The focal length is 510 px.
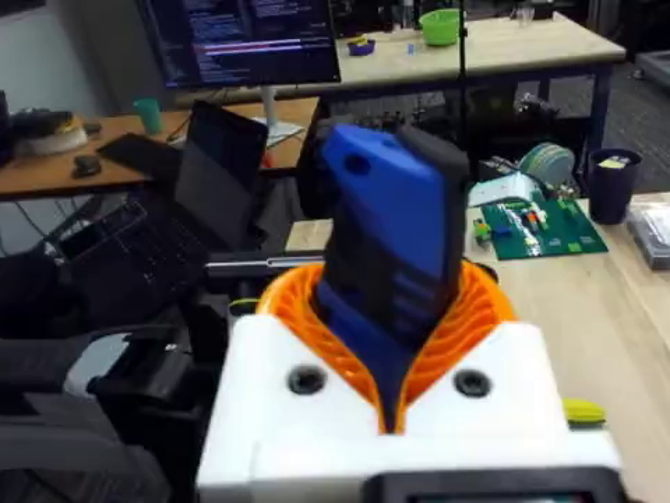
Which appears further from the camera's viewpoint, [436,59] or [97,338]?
[436,59]

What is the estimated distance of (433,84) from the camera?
2.126 meters

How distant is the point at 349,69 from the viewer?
2.286 m

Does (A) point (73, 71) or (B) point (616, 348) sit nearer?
(B) point (616, 348)

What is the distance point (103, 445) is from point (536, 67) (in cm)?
213.4

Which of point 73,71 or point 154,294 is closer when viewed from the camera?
point 154,294

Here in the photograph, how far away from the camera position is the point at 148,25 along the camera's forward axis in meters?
1.590

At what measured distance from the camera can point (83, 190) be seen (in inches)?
58.84

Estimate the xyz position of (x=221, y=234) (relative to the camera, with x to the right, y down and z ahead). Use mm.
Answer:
(-192, -30, 888)

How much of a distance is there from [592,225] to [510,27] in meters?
2.173

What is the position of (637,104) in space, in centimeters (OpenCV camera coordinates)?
(224.1, -109.5, 361.4)

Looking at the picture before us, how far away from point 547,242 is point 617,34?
4.691 meters

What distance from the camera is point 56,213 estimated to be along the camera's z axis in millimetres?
2942

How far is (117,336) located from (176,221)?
0.603 meters

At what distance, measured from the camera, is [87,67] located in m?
3.105

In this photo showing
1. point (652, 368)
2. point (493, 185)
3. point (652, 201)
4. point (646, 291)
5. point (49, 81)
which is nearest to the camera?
point (652, 368)

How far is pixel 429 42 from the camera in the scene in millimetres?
2444

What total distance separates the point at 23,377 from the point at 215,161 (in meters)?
0.581

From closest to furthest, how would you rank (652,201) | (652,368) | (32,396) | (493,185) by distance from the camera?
(32,396) < (652,368) < (652,201) < (493,185)

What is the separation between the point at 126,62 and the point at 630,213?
10.219 ft

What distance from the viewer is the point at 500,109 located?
8.252 feet

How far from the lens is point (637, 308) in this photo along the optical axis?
2.104ft

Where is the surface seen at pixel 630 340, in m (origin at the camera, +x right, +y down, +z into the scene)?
(0.359, 0.108, 0.598)
